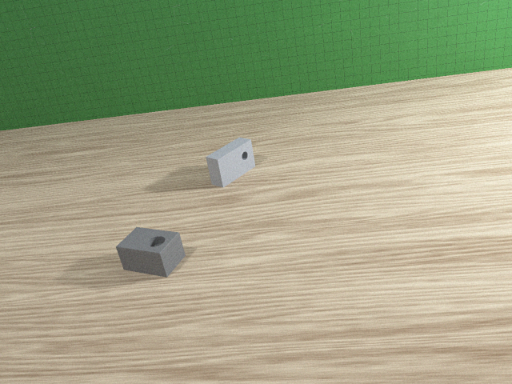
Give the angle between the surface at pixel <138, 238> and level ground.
0 degrees
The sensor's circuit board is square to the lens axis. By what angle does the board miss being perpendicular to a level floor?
29 degrees
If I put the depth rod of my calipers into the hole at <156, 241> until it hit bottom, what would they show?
10 millimeters
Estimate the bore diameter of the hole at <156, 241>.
20 millimeters
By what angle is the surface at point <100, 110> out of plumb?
0 degrees
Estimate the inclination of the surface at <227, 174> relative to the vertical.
0 degrees
